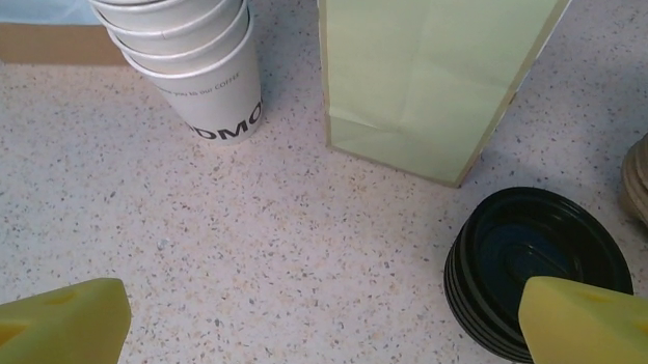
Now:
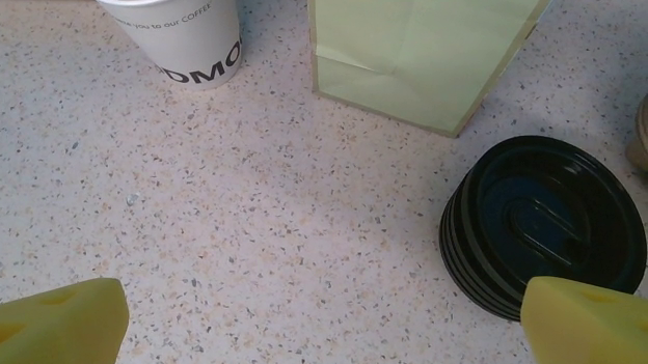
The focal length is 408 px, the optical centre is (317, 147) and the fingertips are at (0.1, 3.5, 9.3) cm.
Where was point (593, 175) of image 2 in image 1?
[581, 223]
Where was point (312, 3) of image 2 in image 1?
[325, 73]
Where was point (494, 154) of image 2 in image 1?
[489, 203]
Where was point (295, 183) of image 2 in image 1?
[310, 229]
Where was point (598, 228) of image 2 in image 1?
[589, 272]
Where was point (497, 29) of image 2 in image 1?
[485, 96]
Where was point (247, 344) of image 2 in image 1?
out of view
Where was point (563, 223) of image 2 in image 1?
[556, 267]
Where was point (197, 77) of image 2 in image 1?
[224, 134]
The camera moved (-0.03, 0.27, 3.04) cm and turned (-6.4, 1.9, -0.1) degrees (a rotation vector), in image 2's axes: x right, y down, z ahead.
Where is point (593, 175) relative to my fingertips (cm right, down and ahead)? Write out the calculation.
Match in image 1: (581, 223)
Lens distortion: small
Corrected for the turn = (581, 223) rotated by (6.4, -1.9, 0.1) degrees = (559, 176)
Disparity in x = 559 - 593 = -34 px
Pixels from centre = 559 - 317 = 242 px
Depth = (focal length * move right - pixels from centre * move ahead) / disparity = (408 * (-0.03) - 242 * 3.04) / (-34) = (-12.24 - 735.68) / (-34) = -747.92 / (-34) = 22.0 cm
Right of the camera: about 15.1 cm
Down from the camera: about 1.6 cm
Offset = (right, down, depth) - fingertips = (15.1, 1.6, 22.0) - (0.1, 3.5, 9.3) = (15.0, -1.9, 12.7) cm
Between the fingers? no
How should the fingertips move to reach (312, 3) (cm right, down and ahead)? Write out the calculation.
Match in image 1: (325, 73)
Lens distortion: small
Corrected for the turn = (325, 73) rotated by (6.4, -1.9, 0.1) degrees = (312, 25)
Disparity in y = 25 - 3 = 22 px
Pixels from centre = 25 - 147 = -122 px
Depth = (focal length * move down - pixels from centre * move ahead) / disparity = (408 * 0.27 - (-122) * 3.04) / 22 = (110.16 - (-370.88)) / 22 = 481.04 / 22 = 21.9 cm
Right of the camera = (x - centre x) * depth / focal length = (312 - 317) * 21.9 / 408 = -0.3 cm
Down from the camera = (y - centre y) * depth / focal length = (3 - 147) * 21.9 / 408 = -7.7 cm
Offset = (right, down, depth) - fingertips = (-0.3, -7.7, 21.9) - (0.1, 3.5, 9.3) = (-0.4, -11.2, 12.6) cm
Between the fingers? no
